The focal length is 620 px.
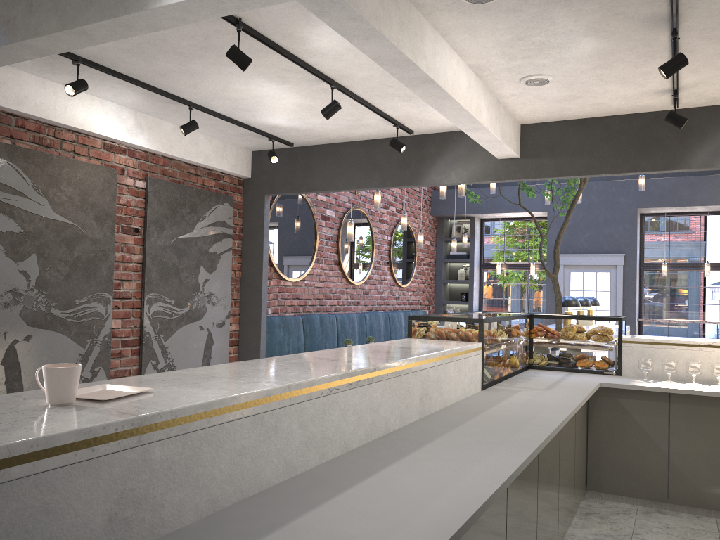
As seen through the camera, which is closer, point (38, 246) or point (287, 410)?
point (287, 410)

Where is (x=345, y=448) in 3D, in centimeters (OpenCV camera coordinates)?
(-5, 64, 231)

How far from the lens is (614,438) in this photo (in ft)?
14.6

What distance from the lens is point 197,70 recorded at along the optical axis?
14.6 ft

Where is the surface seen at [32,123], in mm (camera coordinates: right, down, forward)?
(-2488, -1159, 4740)

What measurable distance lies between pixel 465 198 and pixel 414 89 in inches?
285

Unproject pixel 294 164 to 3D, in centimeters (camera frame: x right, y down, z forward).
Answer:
(-71, -120, 674)

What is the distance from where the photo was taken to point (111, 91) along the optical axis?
16.4 feet

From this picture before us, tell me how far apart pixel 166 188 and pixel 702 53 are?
4501 mm

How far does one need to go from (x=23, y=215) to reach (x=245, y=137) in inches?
94.4

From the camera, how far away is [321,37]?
3825 mm

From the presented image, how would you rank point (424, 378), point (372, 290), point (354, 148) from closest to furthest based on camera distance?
point (424, 378) → point (354, 148) → point (372, 290)

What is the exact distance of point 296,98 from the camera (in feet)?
16.6

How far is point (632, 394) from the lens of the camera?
4.39 metres

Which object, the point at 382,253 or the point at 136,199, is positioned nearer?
the point at 136,199

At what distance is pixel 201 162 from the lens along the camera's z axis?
627 cm

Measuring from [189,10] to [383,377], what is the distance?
6.09 ft

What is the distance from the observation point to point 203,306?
640 centimetres

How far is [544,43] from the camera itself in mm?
3835

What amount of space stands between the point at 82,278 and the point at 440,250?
846cm

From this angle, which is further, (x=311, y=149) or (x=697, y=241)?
(x=697, y=241)

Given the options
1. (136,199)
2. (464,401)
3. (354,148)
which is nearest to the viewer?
(464,401)

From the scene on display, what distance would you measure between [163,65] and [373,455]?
3323 millimetres
